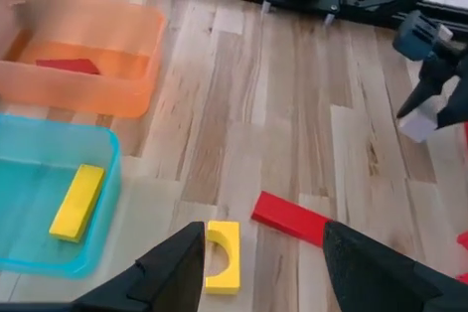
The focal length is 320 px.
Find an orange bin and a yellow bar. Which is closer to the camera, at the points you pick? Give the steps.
Orange bin: pixel (122, 94), depth ~ 34.0 cm
Yellow bar: pixel (78, 202), depth ~ 29.8 cm
Depths: 29.8 < 34.0
Closer: yellow bar
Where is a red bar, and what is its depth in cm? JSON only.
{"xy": [290, 218], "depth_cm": 32.6}
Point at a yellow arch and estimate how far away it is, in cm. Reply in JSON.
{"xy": [233, 255], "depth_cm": 28.5}
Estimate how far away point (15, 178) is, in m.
0.318
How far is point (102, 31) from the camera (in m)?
0.417
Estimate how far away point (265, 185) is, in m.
0.358
